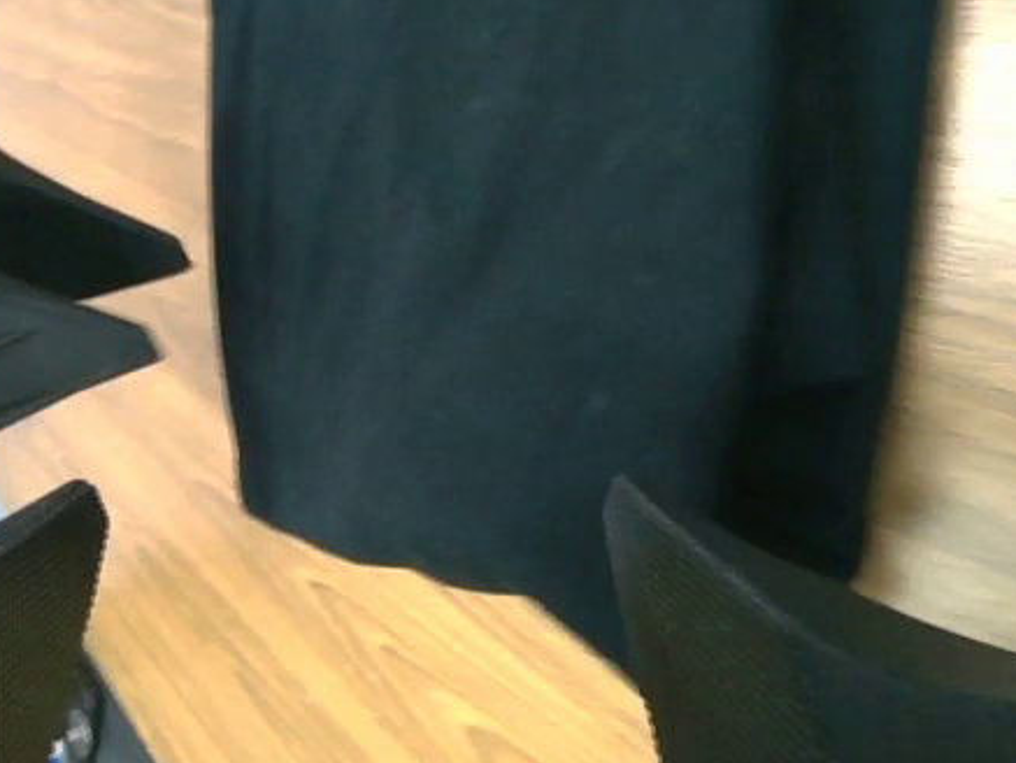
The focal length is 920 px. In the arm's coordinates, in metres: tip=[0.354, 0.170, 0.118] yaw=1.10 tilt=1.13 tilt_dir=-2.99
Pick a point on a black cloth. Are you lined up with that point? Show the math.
Black cloth: pixel (573, 80)
Where the gripper would land, going straight down: (671, 450)
Offset right in the image ≈ -0.025 m
Offset up in the image ≈ 0.087 m
Image right, in the arm's axes = (cos(yaw), sin(yaw)) = (cos(1.10), sin(1.10)) = (0.454, 0.891)
Image up, in the arm's axes = (-sin(yaw), cos(yaw)) = (-0.891, 0.454)
Move = offset right × image right + offset up × image up = -0.025 × (0.454, 0.891) + 0.087 × (-0.891, 0.454) = (-0.089, 0.017) m
Target = tip + move = (0.354, 0.170) + (-0.089, 0.017) = (0.265, 0.187) m
Length of the move = √((-0.089)² + 0.017²) = 0.091 m
Lined up (within 0.02 m)? 0.091 ≥ 0.02, so no
